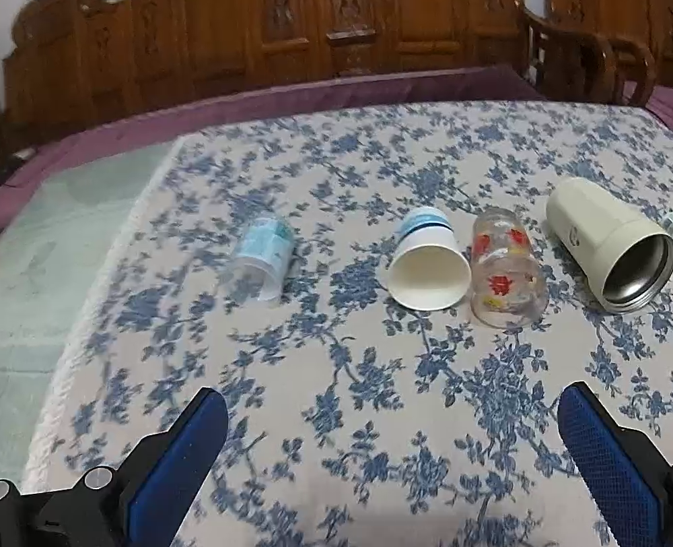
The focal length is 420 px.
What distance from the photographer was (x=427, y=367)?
0.318 meters

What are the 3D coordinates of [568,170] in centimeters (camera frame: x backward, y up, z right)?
(-50.7, 14.9, 32.5)

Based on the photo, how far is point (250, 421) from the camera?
0.302 metres

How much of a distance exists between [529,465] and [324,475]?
0.471ft

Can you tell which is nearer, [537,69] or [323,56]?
[537,69]

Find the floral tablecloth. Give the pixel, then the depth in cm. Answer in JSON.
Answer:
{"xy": [395, 455], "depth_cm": 26.7}

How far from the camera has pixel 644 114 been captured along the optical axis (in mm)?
657

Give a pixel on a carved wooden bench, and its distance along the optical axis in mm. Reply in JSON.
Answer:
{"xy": [328, 17], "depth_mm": 1170}

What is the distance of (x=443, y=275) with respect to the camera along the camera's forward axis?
1.114ft

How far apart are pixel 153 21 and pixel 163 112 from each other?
355mm

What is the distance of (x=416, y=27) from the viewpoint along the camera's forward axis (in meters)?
1.167

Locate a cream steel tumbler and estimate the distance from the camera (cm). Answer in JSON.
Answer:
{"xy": [614, 243], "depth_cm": 28.5}

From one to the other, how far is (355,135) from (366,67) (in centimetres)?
75.7

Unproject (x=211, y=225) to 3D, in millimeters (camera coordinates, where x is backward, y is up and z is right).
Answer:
(-503, 60, -158)

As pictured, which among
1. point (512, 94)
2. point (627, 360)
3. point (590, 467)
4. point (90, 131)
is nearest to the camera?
point (590, 467)

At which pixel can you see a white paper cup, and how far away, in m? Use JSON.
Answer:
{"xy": [429, 263], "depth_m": 0.335}

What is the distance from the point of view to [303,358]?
0.341 metres

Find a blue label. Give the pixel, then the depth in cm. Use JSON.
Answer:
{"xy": [262, 256], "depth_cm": 36.6}

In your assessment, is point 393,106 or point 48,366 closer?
point 48,366

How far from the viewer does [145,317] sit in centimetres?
39.8

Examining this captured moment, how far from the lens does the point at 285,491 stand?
0.845 feet

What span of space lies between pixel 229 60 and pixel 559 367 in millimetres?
1361
